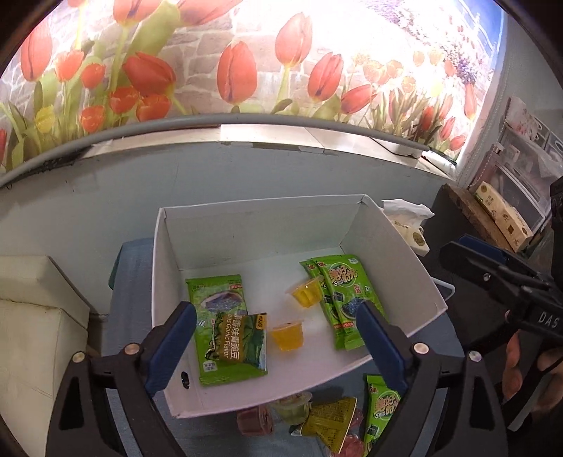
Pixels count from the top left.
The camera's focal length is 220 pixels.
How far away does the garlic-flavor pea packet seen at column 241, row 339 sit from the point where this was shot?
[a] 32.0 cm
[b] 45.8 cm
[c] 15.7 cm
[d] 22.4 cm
[d]
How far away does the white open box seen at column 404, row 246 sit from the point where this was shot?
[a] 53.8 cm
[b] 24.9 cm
[b]
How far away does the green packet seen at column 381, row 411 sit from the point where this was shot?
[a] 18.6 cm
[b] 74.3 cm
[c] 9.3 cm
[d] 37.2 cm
[a]
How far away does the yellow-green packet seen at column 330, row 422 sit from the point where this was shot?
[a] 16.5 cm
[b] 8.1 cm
[a]
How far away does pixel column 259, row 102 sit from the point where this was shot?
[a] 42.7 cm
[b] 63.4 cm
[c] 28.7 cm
[c]
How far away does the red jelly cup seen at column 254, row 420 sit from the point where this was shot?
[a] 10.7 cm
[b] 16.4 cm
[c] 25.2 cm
[b]
